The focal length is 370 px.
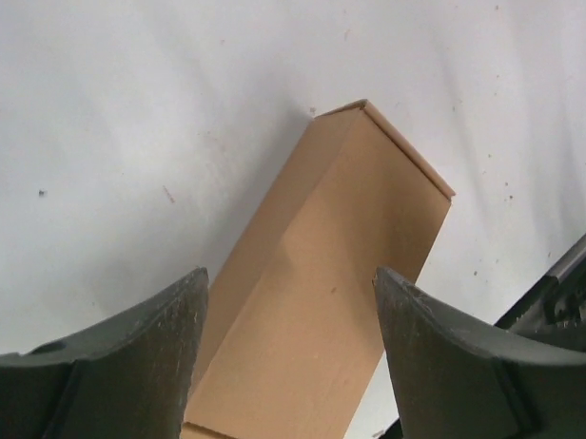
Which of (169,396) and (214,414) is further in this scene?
(214,414)

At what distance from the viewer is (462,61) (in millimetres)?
300

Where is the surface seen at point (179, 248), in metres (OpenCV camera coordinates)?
(-0.062, 0.016, 0.201)

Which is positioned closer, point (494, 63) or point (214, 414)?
point (214, 414)

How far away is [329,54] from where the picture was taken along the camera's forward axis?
0.784 feet

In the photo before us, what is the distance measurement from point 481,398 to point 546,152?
387mm

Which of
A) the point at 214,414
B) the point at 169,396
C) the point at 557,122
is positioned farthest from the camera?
the point at 557,122

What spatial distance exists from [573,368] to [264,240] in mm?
152

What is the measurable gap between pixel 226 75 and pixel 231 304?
0.410ft

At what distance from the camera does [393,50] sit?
264mm

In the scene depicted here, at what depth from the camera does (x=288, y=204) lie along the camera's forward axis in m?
0.19

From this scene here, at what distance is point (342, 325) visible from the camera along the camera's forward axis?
0.643 ft

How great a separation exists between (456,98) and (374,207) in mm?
160

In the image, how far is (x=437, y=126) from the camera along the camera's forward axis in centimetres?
29.1

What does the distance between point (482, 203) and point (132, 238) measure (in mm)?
285

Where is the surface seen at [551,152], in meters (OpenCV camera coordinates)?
(0.262, -0.068, 0.373)

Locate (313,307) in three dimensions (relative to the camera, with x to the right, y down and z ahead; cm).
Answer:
(1.0, 4.4, 18.6)

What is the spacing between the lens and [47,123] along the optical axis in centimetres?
16.8

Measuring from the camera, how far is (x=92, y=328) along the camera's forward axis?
0.09 metres

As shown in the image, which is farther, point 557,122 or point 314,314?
point 557,122

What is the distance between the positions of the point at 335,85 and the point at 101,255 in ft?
0.56

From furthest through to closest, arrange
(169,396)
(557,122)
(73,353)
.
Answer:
(557,122)
(169,396)
(73,353)

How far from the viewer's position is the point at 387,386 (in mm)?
288
